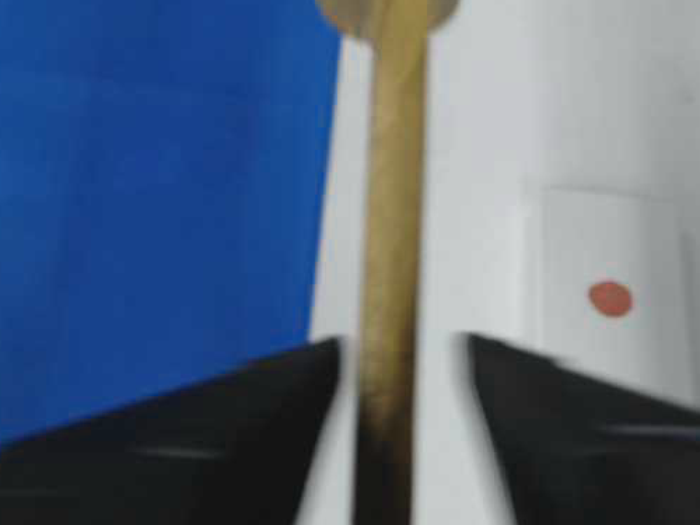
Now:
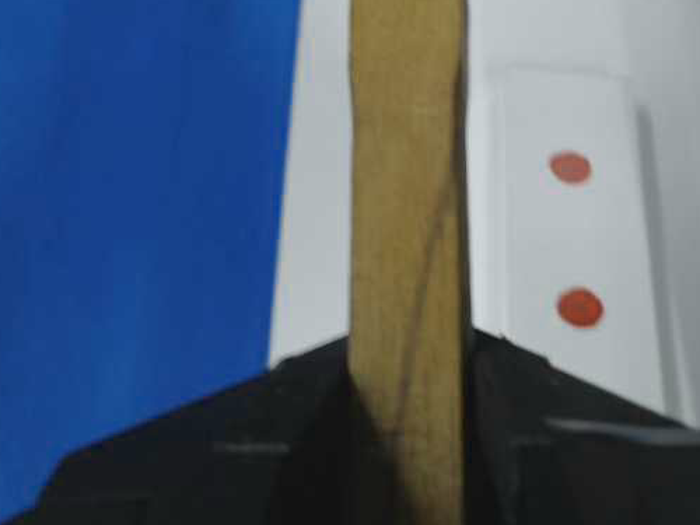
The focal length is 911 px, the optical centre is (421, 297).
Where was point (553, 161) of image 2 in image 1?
[591, 276]
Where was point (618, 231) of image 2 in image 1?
[659, 352]
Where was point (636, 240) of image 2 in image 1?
[678, 361]
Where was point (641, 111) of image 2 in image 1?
[681, 211]
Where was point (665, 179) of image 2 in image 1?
out of view
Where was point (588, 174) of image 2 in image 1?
[628, 290]
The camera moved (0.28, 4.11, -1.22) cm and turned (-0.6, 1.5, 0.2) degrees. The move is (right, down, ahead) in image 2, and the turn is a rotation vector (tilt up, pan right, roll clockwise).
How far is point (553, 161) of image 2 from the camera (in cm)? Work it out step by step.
Same point in image 1: (591, 276)
Lens distortion: small
Corrected for the turn = (591, 276) rotated by (0.6, -1.5, -0.2) degrees = (566, 266)
Disparity in y = 266 - 161 = 105 px
Pixels from centre = 266 - 297 = -31 px
Depth = (focal length * move down - pixels from centre * move ahead) / disparity = (911 * 4.11 - (-31) * (-1.22)) / 105 = (3744.21 - 37.82) / 105 = 3706.39 / 105 = 35.3 cm
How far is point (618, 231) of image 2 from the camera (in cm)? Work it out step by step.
Same point in image 1: (659, 352)
Lens distortion: small
Corrected for the turn = (659, 352) rotated by (0.6, -1.5, -0.2) degrees = (634, 341)
Disparity in y = 341 - 231 = 110 px
Pixels from centre = 341 - 297 = 44 px
Depth = (focal length * move down - pixels from centre * move ahead) / disparity = (911 * 4.11 - 44 * (-1.22)) / 110 = (3744.21 - (-53.68)) / 110 = 3797.89 / 110 = 34.5 cm
